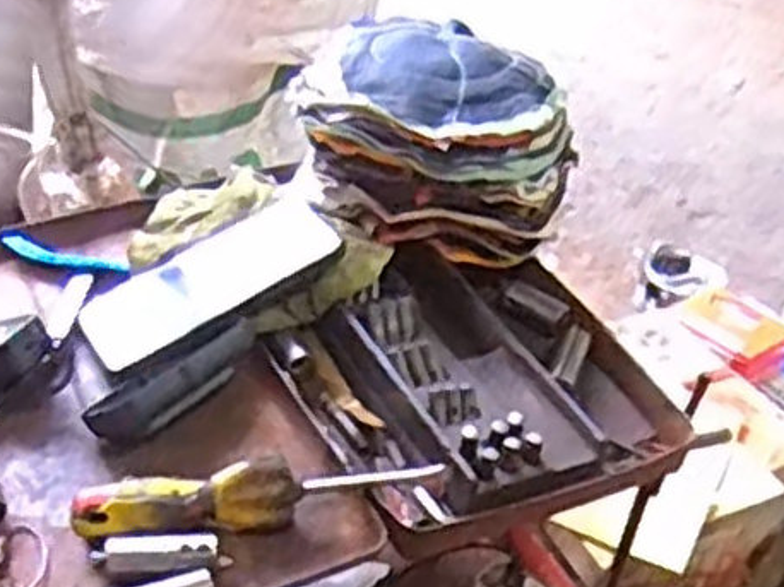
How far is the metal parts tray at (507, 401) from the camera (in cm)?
71.3
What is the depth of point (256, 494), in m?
0.607
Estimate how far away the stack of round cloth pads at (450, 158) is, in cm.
79.5
